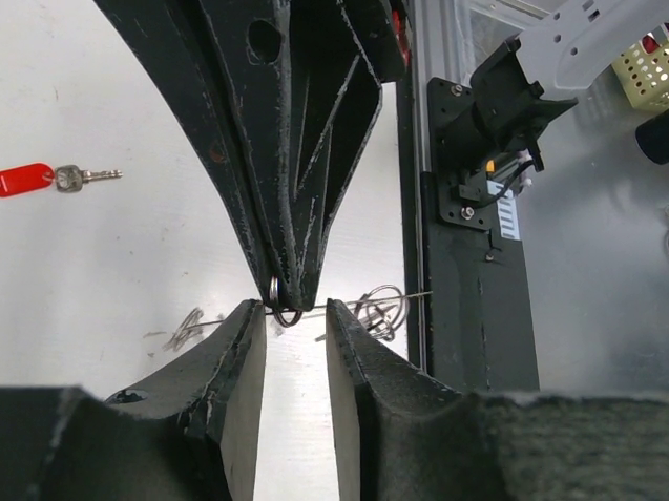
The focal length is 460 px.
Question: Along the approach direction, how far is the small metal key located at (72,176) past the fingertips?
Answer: 21.2 cm

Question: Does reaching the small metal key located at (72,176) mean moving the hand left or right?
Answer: left

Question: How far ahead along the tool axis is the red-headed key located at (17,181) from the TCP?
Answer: 19.7 cm

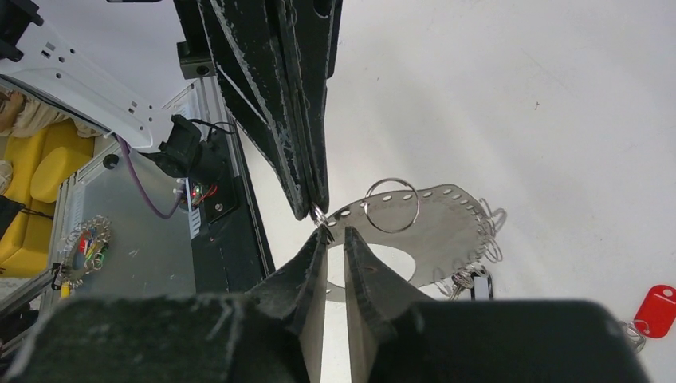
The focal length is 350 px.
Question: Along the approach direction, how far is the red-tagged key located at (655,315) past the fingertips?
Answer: 2.7 cm

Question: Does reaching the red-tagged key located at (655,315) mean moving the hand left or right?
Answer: right

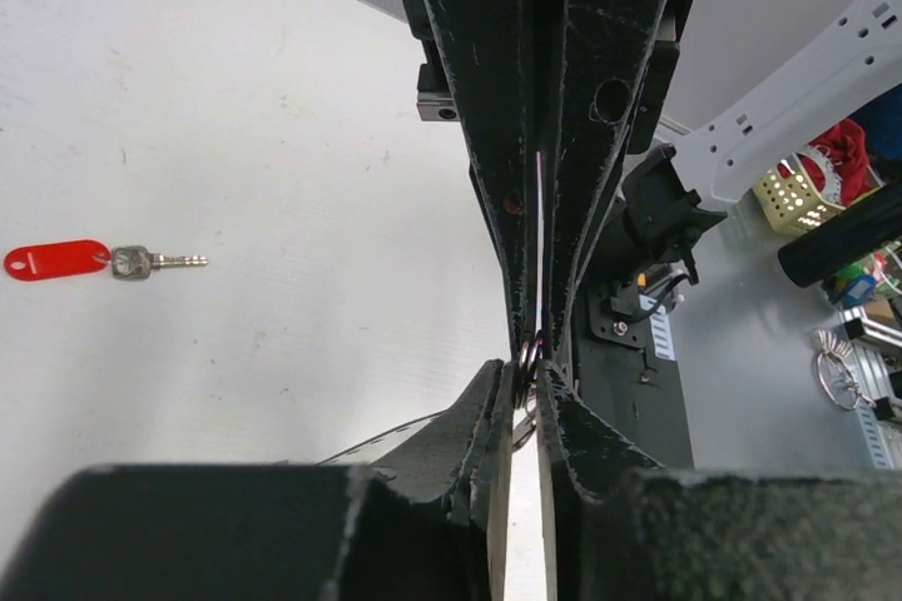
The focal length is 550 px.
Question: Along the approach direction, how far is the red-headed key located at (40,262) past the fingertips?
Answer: 14.0 cm

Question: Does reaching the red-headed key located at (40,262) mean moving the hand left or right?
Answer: left

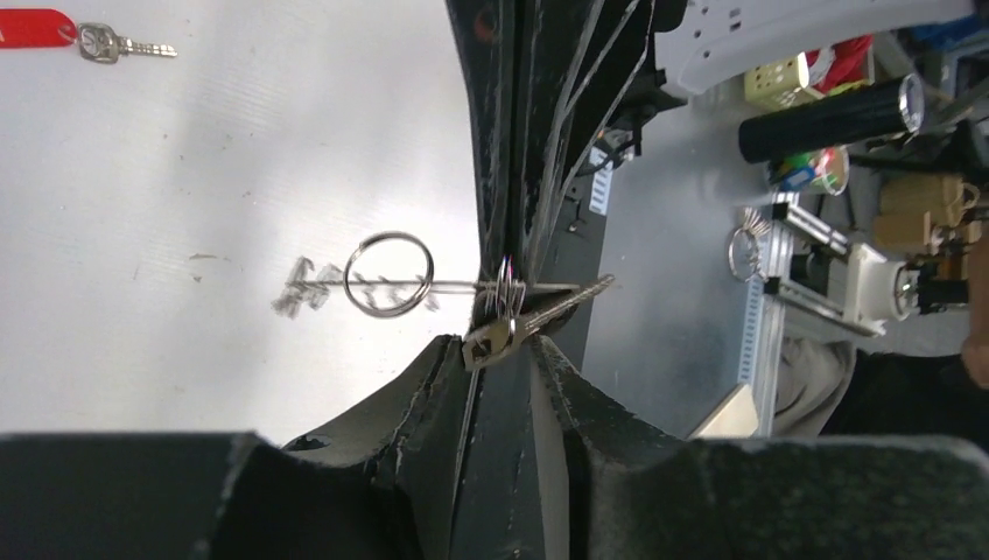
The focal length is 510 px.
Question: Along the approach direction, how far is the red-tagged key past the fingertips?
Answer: 23.6 cm

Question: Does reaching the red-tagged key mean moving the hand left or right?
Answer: left

